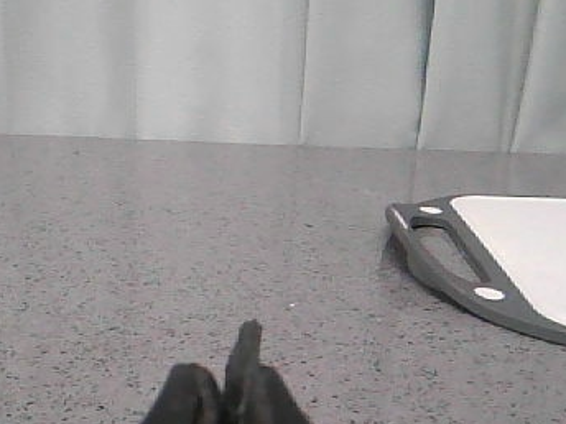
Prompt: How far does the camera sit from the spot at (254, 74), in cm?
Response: Roughly 77.1 centimetres

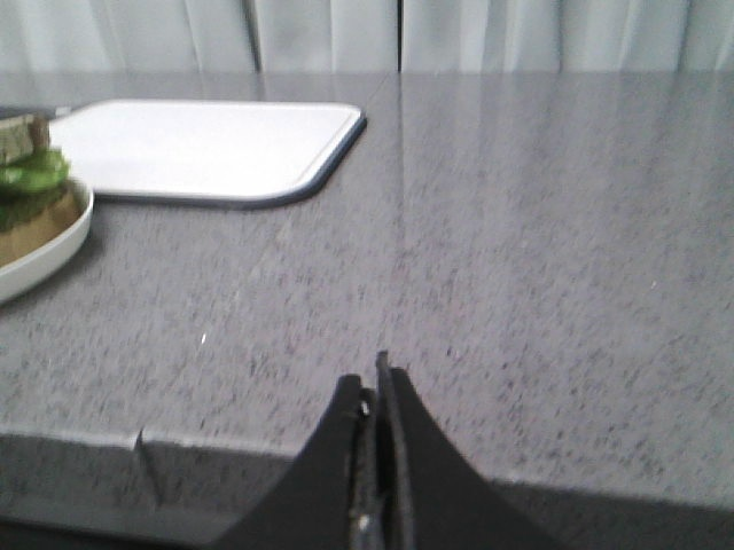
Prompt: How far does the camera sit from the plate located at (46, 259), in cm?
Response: Roughly 30.3 centimetres

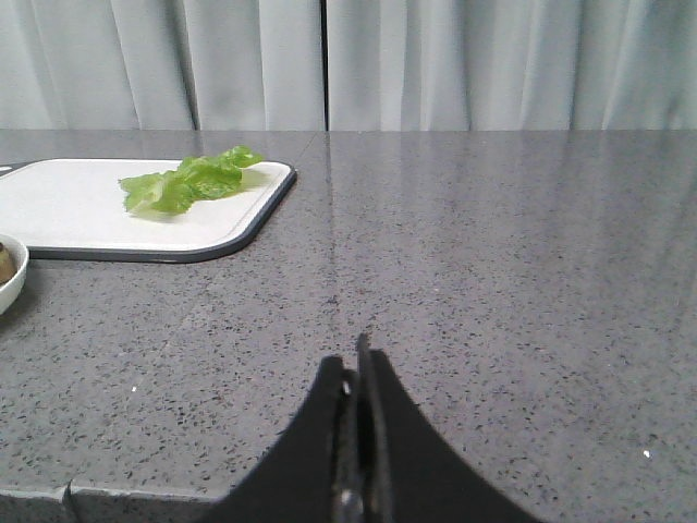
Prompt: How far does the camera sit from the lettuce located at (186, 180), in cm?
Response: Roughly 50.2 centimetres

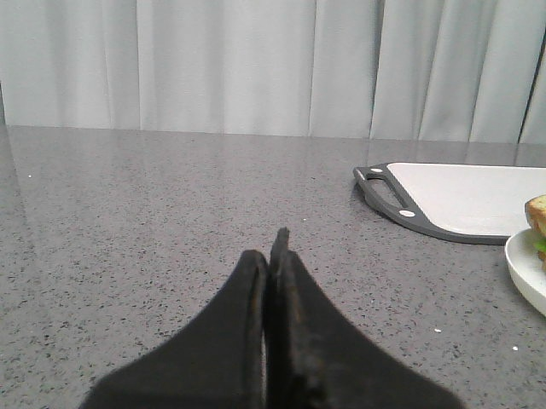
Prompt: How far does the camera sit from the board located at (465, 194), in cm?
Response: Roughly 49.0 centimetres

